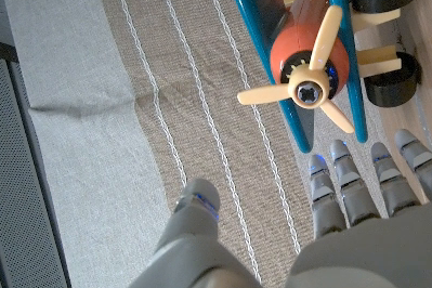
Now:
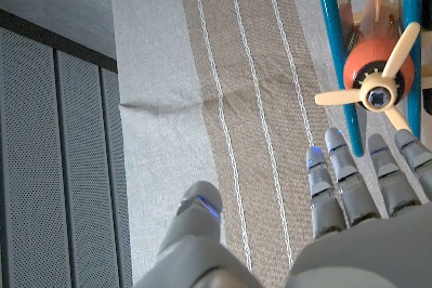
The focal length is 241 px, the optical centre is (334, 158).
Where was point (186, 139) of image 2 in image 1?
[120, 143]
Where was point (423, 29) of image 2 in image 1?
[353, 12]
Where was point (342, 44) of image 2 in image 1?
[265, 33]
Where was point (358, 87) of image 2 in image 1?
[287, 81]
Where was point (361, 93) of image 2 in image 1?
[289, 89]
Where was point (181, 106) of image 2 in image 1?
[108, 105]
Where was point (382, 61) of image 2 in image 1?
[308, 51]
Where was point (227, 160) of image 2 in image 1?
[172, 163]
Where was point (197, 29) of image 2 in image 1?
[118, 13]
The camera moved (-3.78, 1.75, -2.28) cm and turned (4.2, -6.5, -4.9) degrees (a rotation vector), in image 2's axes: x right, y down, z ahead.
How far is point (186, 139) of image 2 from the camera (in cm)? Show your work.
In image 1: (120, 143)
Lens distortion: small
Corrected for the turn = (120, 143) rotated by (-4.2, 6.5, 4.9) degrees = (166, 146)
Parallax in x = 166 - 186 = -20 px
Pixels from centre = 166 - 334 = -168 px
Depth = (focal length * move right - pixels from centre * move ahead) / parallax = (241 * (-3.78) - (-168) * (-2.28)) / (-20) = (-910.98 - 383.04) / (-20) = -1294.02 / (-20) = 64.7 cm
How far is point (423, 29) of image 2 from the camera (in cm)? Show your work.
In image 1: (353, 12)
Lens distortion: small, but non-square pixels can throw off triangulation
Depth by eye ≈ 24.1 cm
